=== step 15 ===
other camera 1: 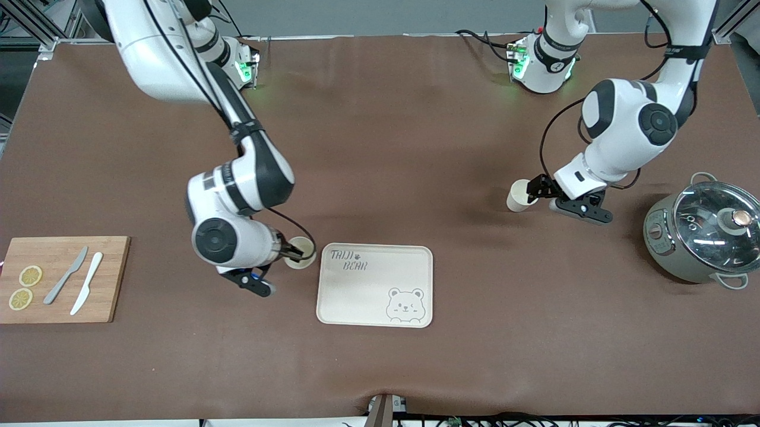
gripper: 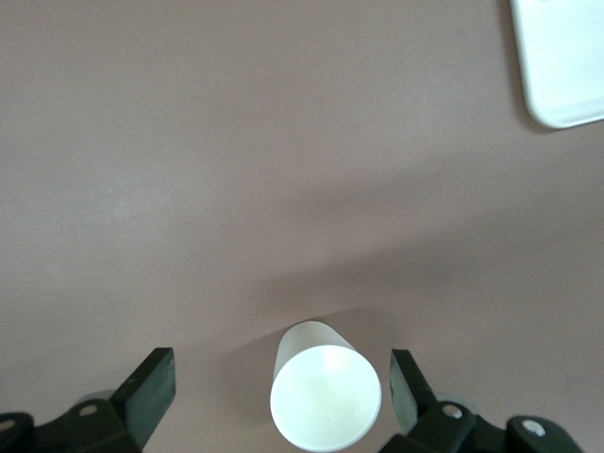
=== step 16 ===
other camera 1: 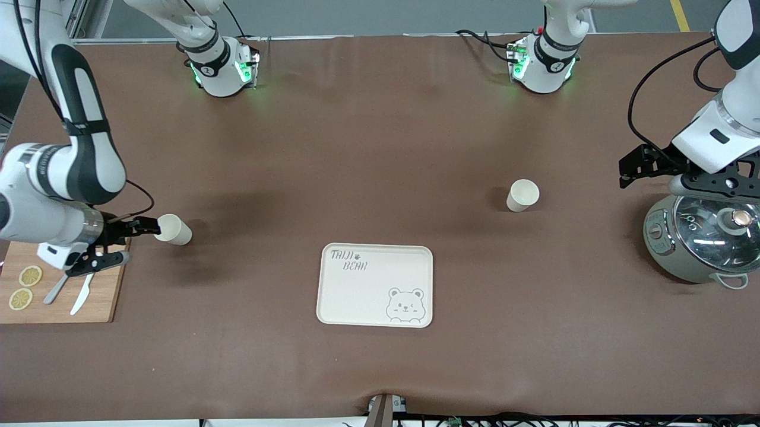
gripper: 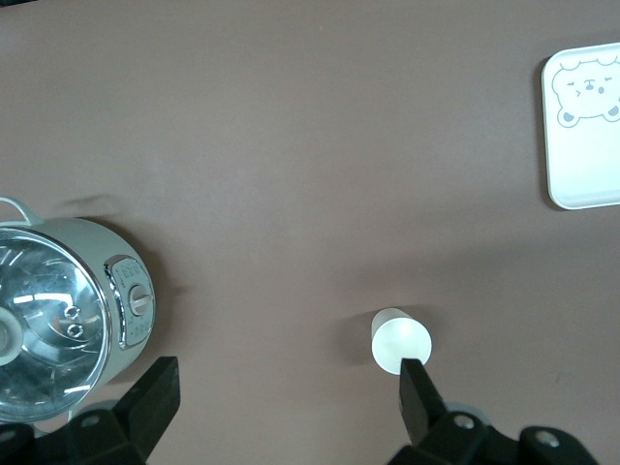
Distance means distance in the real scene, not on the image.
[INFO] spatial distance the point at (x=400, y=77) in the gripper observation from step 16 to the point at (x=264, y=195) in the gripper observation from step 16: 26 cm
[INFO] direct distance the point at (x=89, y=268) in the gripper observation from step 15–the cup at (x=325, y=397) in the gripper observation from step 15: 22 cm
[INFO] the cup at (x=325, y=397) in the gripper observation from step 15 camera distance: 25 cm
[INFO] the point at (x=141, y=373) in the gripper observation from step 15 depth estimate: 13 cm
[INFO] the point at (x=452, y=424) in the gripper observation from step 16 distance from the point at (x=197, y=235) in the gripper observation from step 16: 51 cm
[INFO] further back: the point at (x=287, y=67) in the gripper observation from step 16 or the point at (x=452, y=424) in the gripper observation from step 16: the point at (x=287, y=67) in the gripper observation from step 16
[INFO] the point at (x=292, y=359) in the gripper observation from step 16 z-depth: 58 cm
